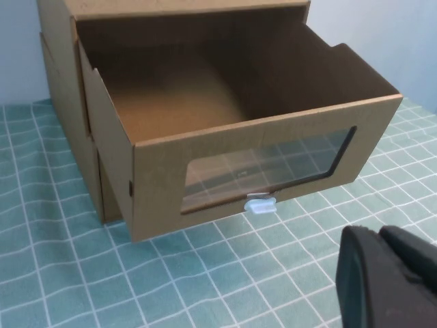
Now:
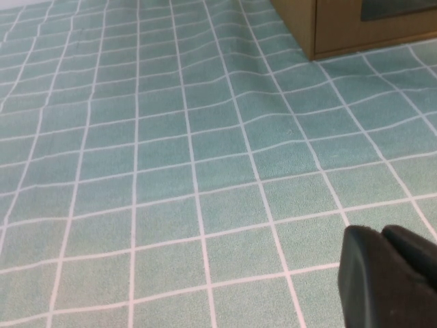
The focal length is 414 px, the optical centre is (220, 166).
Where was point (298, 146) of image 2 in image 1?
[87, 319]
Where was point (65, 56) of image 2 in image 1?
out of view
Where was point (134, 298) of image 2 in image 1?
out of view
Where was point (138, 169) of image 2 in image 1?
out of view
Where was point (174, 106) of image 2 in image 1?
out of view
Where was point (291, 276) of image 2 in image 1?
out of view
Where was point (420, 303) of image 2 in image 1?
on the gripper
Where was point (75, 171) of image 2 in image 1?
out of view
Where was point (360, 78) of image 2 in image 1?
[136, 244]
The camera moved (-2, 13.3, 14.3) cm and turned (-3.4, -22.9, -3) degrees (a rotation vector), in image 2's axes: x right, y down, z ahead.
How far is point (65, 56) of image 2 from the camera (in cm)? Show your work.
Same point in image 1: out of view, so can't triangulate
Depth by eye ≈ 46.0 cm
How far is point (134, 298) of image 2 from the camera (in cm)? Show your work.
Same point in image 1: out of view, so can't triangulate
Depth by eye ≈ 22.0 cm
